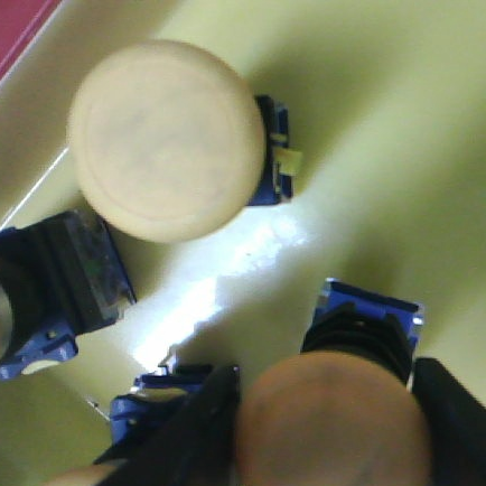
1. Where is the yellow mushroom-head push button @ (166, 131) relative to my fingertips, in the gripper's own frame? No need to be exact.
Left by 3 cm, up by 6 cm, forward by 1 cm.
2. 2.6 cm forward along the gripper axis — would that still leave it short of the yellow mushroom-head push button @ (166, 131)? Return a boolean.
False
